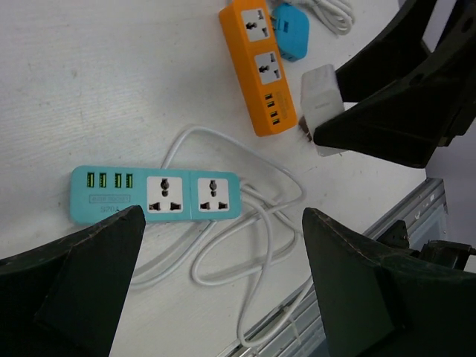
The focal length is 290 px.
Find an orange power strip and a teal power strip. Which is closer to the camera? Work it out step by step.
Orange power strip: pixel (245, 20), depth ≈ 32.8 cm
Teal power strip: pixel (169, 195), depth ≈ 27.4 cm
Compare the depths: 27.4 < 32.8
Closer to the camera: teal power strip
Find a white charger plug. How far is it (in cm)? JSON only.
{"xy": [321, 98], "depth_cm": 20.9}
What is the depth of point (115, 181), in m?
0.254
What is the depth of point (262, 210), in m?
0.351
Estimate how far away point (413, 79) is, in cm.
17.7
